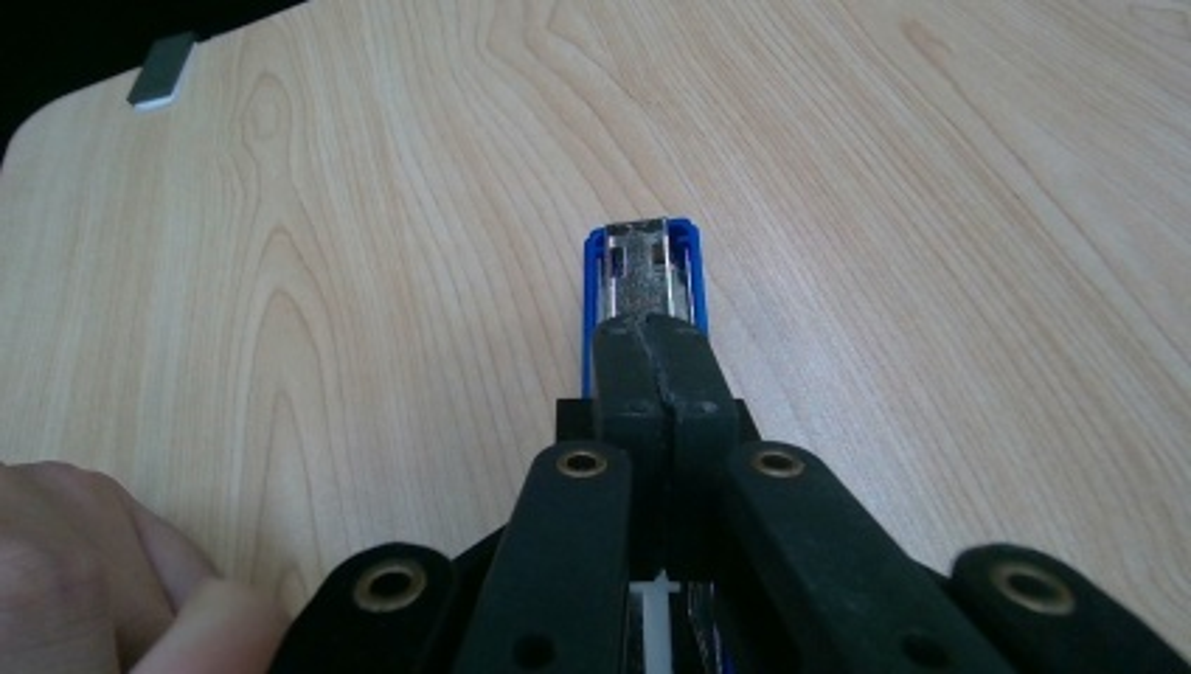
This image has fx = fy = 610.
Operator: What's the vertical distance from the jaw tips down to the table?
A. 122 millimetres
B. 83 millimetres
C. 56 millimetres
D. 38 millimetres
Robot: D
